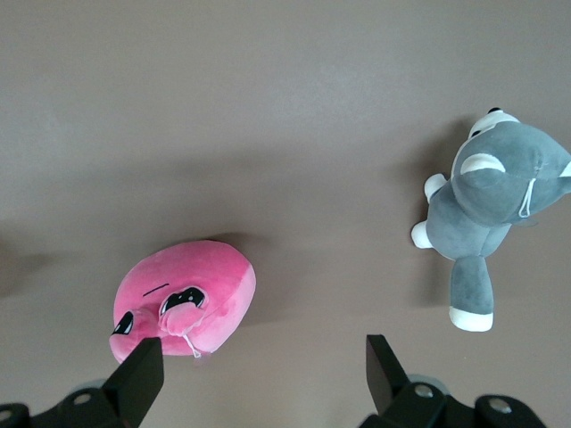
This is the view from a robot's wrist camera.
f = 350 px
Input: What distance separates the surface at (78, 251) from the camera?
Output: around 0.521 m
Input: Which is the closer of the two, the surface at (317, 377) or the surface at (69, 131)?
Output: the surface at (69, 131)
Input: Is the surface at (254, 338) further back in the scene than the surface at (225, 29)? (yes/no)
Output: yes
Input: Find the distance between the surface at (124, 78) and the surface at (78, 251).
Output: around 0.265 m
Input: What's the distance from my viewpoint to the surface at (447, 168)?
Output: around 0.496 m
